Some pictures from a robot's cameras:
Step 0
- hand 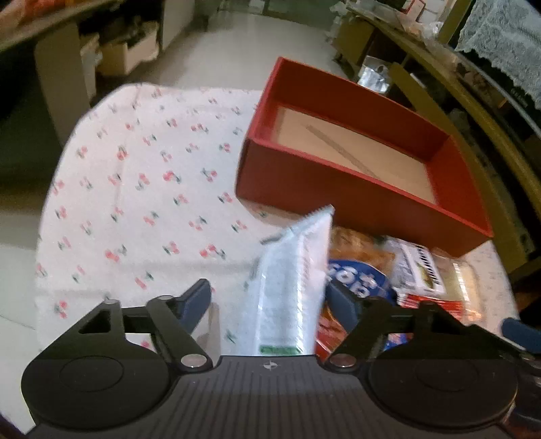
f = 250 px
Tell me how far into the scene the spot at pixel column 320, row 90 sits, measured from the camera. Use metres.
0.294 m

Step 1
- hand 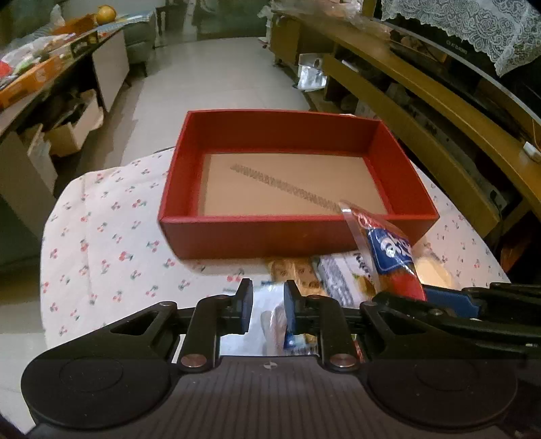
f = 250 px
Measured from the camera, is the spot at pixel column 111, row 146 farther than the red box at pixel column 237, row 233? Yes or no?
yes

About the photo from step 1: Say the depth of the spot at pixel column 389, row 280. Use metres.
0.137 m

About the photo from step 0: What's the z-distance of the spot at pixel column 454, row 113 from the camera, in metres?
0.431 m

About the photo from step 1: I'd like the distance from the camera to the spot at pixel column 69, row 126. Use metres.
0.496 m

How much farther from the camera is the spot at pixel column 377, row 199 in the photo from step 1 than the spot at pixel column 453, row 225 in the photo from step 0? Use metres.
0.125 m

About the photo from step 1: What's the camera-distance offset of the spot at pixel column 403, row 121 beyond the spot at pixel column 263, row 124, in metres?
0.117 m

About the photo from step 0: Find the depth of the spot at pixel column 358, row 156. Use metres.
0.302 m

